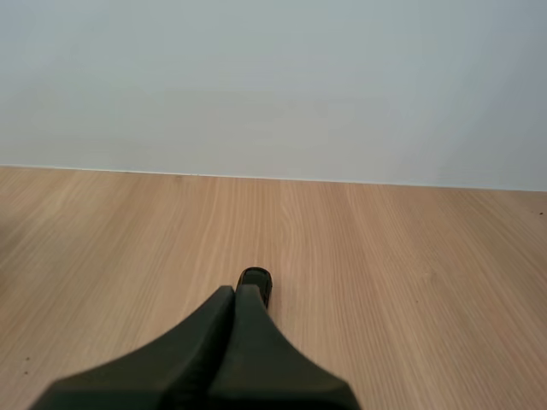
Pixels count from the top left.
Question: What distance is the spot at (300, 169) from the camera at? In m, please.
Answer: Measured from the camera, the spot at (300, 169) is 0.426 m away.

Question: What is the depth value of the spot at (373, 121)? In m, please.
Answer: The distance between the lens and the spot at (373, 121) is 0.388 m.

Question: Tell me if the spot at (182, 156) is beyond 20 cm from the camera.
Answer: Yes

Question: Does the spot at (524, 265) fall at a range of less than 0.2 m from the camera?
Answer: No

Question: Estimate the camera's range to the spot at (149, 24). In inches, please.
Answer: The estimated depth of the spot at (149, 24) from the camera is 13.0 in.

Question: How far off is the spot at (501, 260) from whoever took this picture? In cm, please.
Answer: The z-distance from the camera to the spot at (501, 260) is 32.9 cm.

